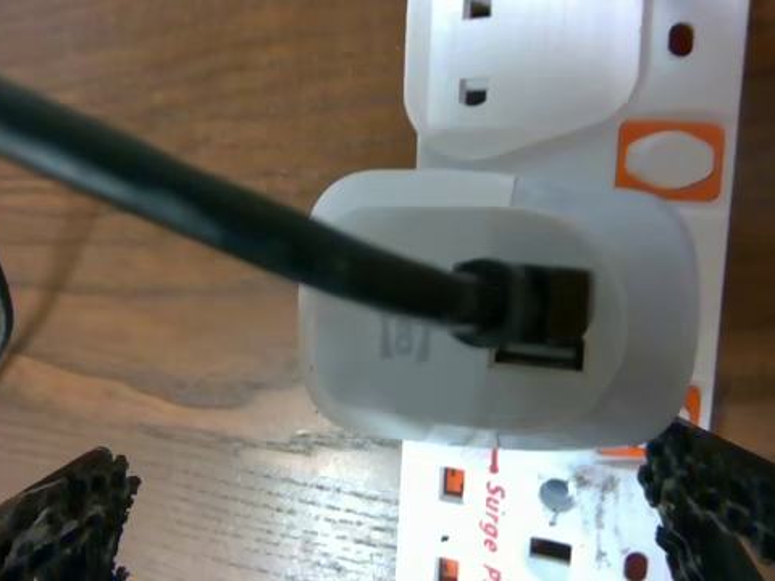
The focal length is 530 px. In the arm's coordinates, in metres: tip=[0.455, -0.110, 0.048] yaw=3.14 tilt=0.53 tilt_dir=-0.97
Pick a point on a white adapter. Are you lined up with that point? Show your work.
White adapter: pixel (404, 384)
Going straight down, the gripper lands at: (407, 432)
Error right in the image ~ 0.009 m
Error up in the image ~ 0.019 m
Image right, in the arm's axes = (cos(yaw), sin(yaw)) = (cos(3.14), sin(3.14)) = (-1.000, 0.002)
Image up, in the arm's axes = (-sin(yaw), cos(yaw)) = (-0.002, -1.000)
Move = error right * image right + error up * image up = 0.009 * (-1.000, 0.002) + 0.019 * (-0.002, -1.000) = (-0.009, -0.019) m
Target = tip + move = (0.455, -0.110) + (-0.009, -0.019) = (0.446, -0.129) m
Length of the move = sqrt((-0.009)**2 + (-0.019)**2) = 0.021 m
Lined up (within 0.02 m)? 0.021 >= 0.02, so no
